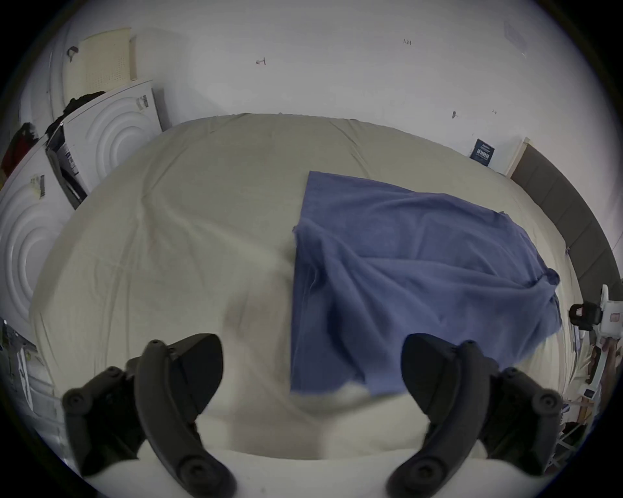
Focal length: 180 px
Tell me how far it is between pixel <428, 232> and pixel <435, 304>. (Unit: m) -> ~0.112 meters
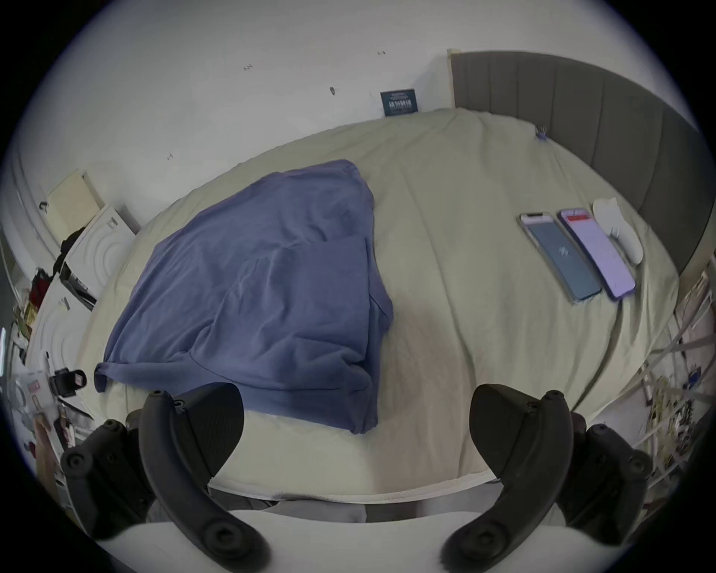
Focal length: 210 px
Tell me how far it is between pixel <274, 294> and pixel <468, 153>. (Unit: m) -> ~0.441 meters
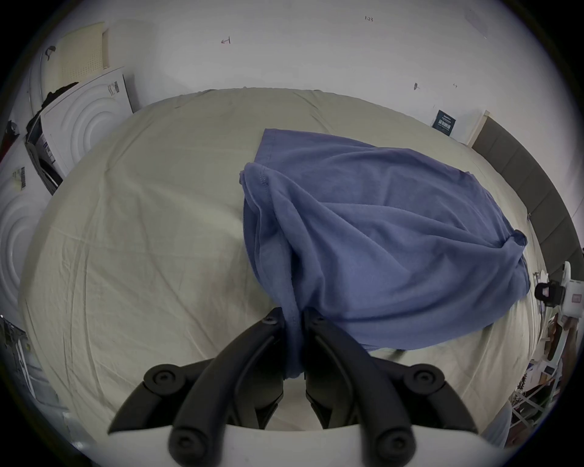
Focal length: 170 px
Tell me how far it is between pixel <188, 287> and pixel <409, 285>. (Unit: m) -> ~0.197 meters
